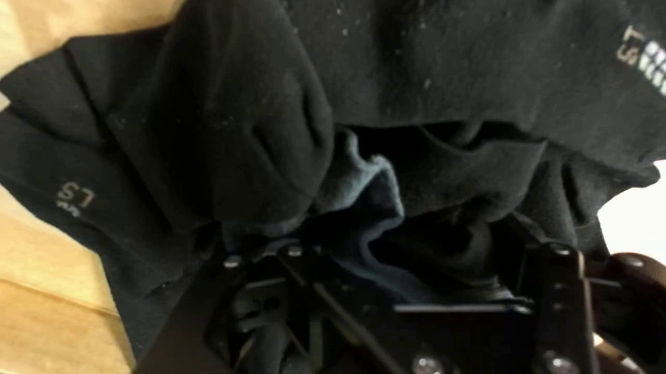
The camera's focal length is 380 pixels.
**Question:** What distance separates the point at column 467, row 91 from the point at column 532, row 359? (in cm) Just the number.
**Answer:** 8.8

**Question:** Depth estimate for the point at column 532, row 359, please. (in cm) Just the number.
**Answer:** 7.3

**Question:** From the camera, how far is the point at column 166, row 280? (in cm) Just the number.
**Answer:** 17.2

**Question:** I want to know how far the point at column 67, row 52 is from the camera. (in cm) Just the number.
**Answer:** 14.5

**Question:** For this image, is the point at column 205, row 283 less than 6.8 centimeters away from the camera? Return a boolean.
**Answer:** false

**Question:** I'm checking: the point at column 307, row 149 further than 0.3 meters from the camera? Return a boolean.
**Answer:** false

